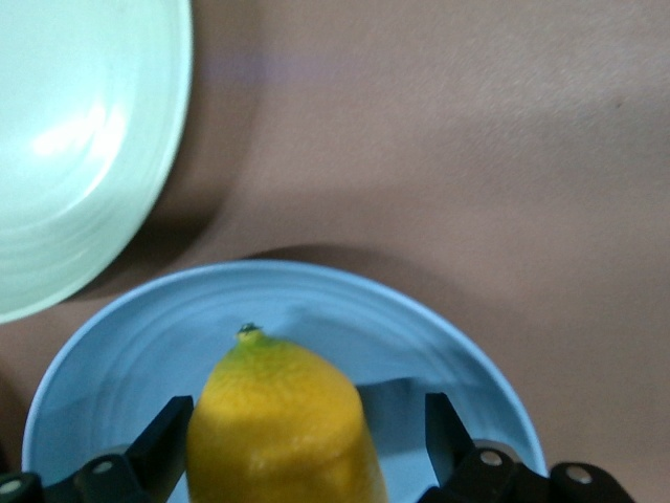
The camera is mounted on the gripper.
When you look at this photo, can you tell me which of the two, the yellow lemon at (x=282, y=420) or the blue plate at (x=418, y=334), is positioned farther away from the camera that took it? blue plate
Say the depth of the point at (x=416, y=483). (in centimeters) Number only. 15.4
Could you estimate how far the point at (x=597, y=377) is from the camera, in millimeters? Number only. 152
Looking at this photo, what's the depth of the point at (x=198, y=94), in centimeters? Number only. 14.2
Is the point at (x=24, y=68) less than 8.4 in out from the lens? yes
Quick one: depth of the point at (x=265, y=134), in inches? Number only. 5.6
